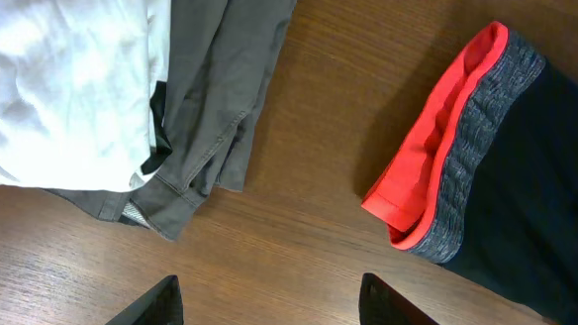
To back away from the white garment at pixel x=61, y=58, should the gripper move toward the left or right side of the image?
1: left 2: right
2
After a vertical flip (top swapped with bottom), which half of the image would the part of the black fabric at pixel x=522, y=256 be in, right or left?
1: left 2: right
2
